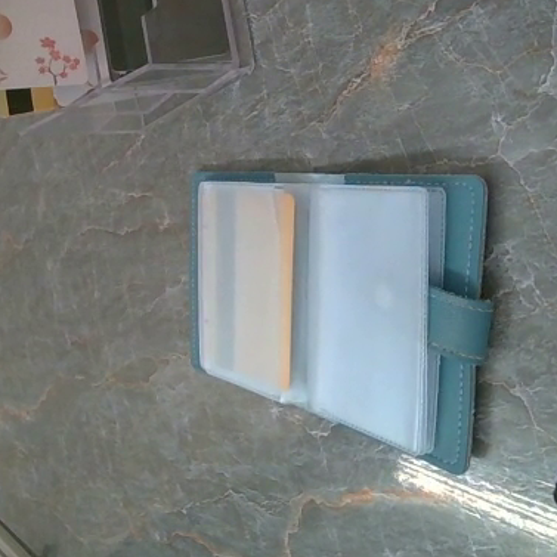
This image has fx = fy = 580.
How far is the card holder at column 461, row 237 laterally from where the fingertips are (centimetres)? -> 6.3 centimetres right.
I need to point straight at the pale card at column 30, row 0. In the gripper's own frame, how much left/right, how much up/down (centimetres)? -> 11.0 centimetres left, then 5.9 centimetres up.
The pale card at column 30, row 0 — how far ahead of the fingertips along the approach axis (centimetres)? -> Approximately 21.5 centimetres.
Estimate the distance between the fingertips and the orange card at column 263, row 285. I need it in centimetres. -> Approximately 16.4 centimetres.
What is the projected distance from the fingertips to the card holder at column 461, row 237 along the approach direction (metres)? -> Approximately 0.106 metres.
